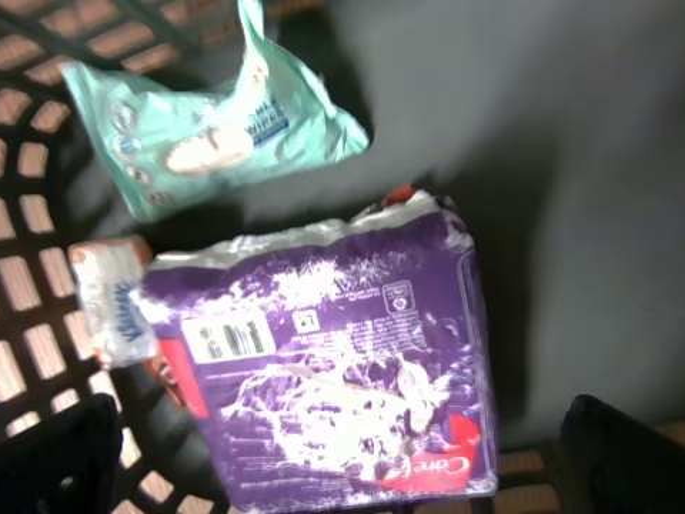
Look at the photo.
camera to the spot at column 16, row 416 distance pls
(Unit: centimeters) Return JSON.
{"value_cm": 20.3}
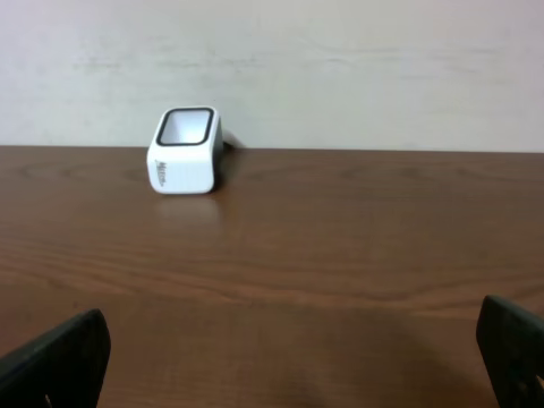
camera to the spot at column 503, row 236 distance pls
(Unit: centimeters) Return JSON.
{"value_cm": 38.6}
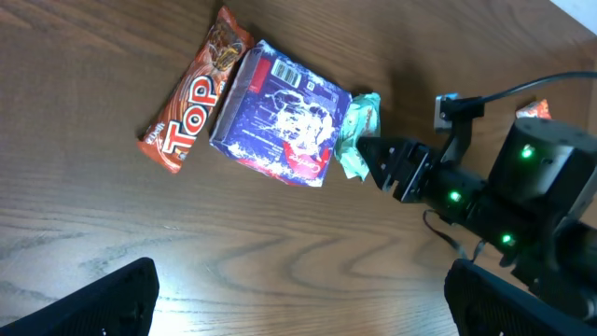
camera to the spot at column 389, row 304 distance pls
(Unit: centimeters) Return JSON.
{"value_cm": 47.7}
